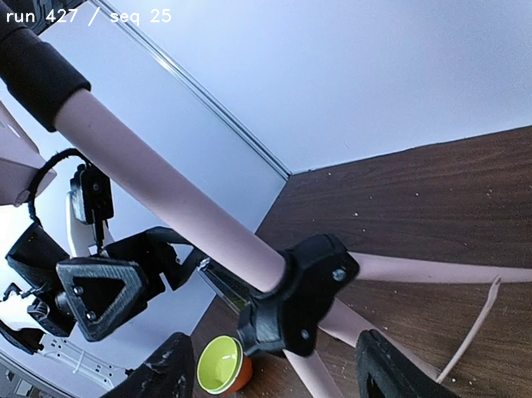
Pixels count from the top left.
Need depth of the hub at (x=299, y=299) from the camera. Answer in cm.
11.5

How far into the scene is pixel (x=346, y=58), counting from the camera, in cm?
49.4

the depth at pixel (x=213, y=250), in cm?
10.6

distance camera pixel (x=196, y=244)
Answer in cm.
10.5

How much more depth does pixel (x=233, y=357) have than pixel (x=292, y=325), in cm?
37.0

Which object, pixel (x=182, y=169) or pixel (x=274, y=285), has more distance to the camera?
pixel (x=182, y=169)

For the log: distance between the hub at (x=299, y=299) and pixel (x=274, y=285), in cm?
1.3

